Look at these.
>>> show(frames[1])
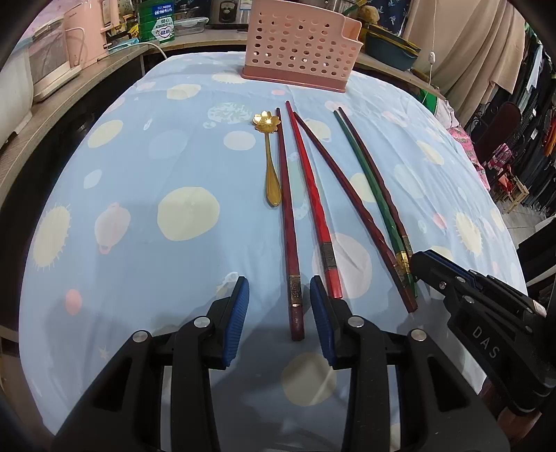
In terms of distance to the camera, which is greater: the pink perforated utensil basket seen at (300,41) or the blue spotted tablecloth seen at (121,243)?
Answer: The pink perforated utensil basket
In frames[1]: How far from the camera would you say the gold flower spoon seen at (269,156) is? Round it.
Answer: 7 in
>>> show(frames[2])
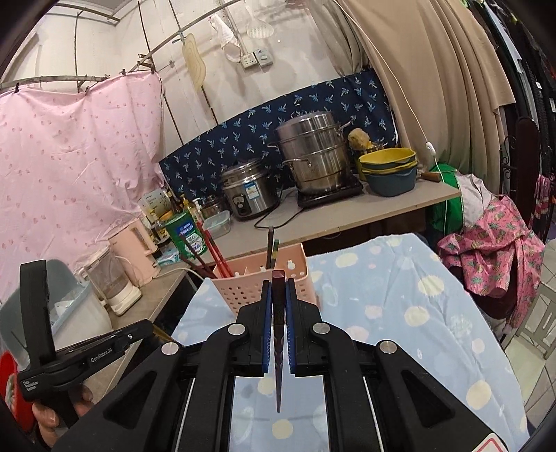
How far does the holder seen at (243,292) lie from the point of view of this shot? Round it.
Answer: 16 in
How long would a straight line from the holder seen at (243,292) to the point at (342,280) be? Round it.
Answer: 9 in
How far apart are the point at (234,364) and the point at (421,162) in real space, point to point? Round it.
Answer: 49 in
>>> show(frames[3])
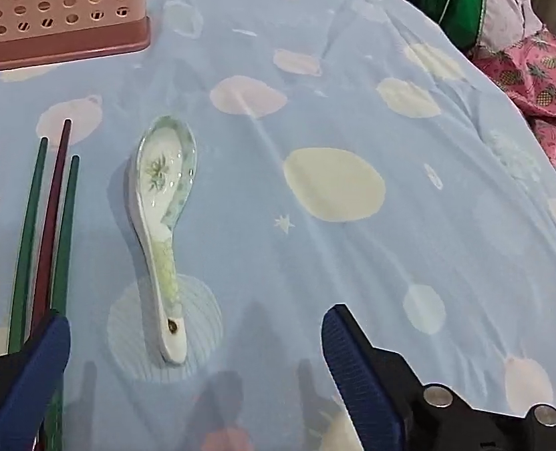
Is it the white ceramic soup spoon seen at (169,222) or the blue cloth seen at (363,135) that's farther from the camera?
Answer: The blue cloth
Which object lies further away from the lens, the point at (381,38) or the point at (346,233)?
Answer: The point at (381,38)
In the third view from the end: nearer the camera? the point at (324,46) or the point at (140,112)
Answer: The point at (140,112)
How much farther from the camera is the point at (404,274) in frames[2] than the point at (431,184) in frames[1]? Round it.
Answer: 8 in
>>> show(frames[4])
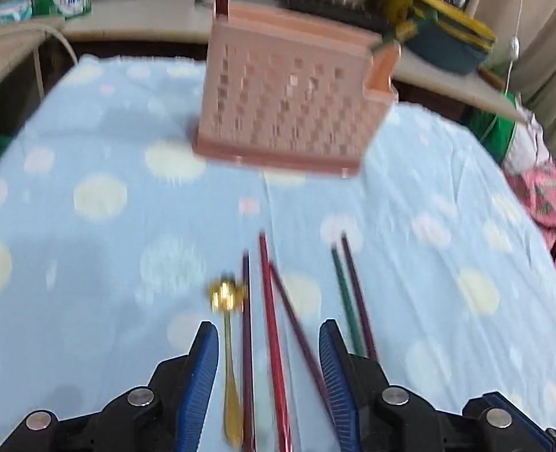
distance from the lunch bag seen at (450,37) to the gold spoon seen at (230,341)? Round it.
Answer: 31 in
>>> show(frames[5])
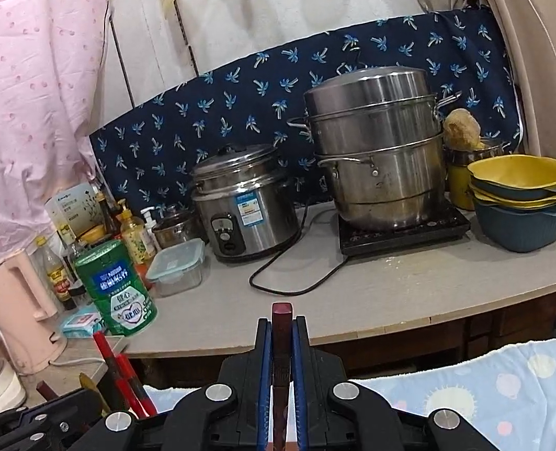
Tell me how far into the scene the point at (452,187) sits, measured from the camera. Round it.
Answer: 29 in
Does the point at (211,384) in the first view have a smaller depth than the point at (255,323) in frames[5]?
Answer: Yep
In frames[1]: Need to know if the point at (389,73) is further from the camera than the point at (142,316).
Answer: Yep
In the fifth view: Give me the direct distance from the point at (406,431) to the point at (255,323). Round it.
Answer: 20 in
